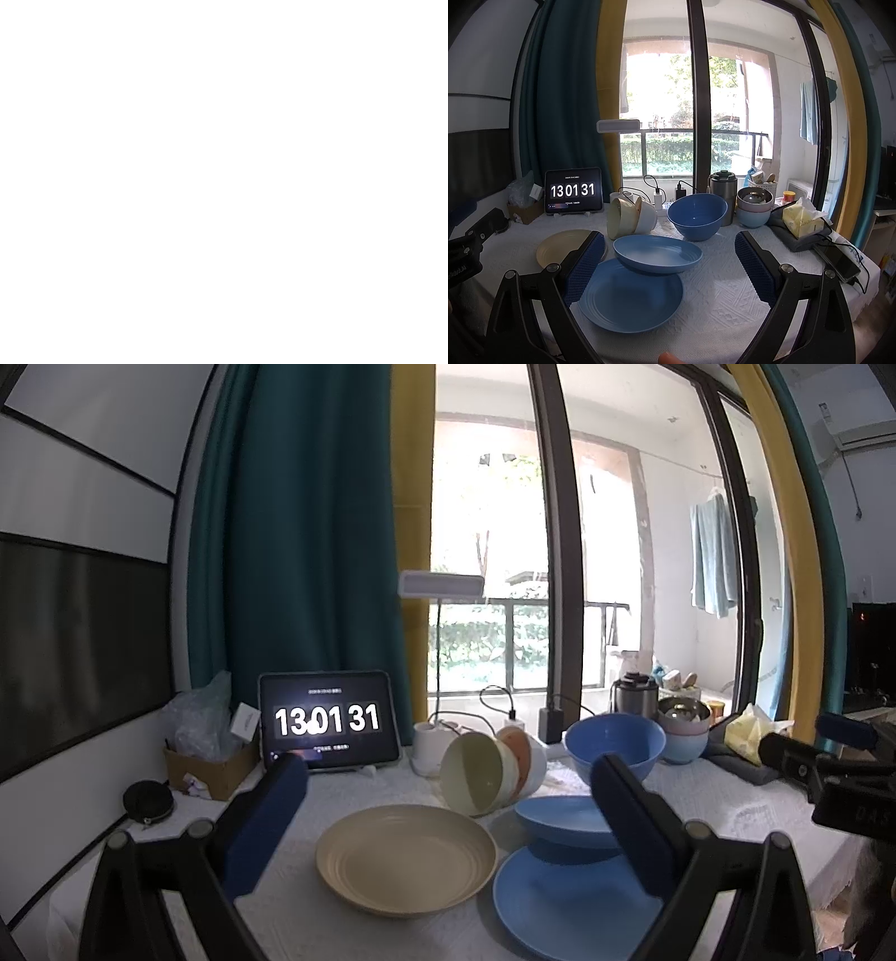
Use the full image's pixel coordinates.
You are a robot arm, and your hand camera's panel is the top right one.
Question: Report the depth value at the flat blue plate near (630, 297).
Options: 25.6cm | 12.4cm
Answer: 25.6cm

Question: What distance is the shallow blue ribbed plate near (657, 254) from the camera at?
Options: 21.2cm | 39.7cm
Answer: 39.7cm

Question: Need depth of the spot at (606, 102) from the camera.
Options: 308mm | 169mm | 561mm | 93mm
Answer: 561mm

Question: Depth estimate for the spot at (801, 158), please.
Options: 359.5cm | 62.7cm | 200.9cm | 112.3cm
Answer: 200.9cm

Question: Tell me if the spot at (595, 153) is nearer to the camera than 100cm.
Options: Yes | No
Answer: Yes

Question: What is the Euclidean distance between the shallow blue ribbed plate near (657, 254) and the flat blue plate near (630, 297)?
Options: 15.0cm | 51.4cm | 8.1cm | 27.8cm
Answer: 15.0cm

